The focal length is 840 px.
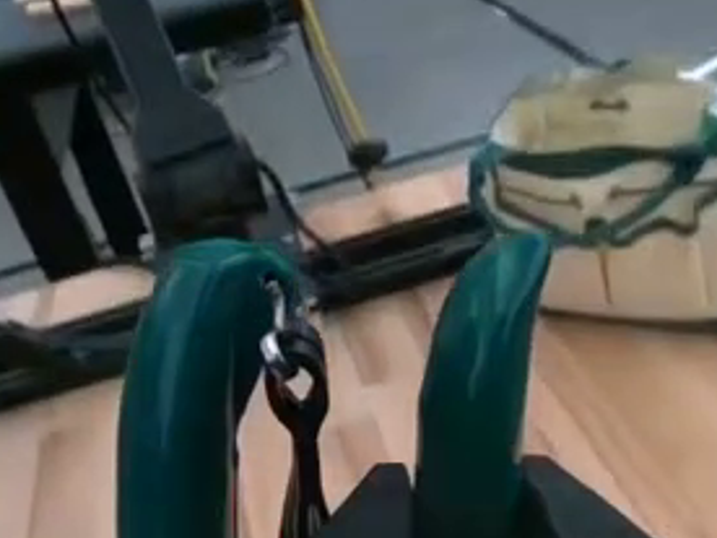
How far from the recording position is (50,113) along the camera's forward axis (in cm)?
110.6

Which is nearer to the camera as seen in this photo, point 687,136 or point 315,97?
point 687,136

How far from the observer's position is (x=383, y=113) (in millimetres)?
3353

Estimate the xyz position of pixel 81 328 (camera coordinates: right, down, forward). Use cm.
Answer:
(-22.3, 4.9, 67.9)

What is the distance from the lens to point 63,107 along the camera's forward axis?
1167mm

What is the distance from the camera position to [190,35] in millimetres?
1032

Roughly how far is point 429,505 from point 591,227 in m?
0.44

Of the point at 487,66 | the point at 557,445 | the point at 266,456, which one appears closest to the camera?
the point at 557,445

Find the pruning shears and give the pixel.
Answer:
(307,419)

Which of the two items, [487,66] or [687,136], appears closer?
[687,136]

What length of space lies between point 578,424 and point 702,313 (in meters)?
0.12

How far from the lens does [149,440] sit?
3.50 inches

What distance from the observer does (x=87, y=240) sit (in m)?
1.14

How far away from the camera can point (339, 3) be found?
15.776ft

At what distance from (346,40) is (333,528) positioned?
428.3 centimetres

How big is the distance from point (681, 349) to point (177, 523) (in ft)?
1.67

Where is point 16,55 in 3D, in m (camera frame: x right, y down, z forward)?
(-0.389, -0.240, 0.988)

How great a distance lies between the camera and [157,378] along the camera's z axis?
89 mm
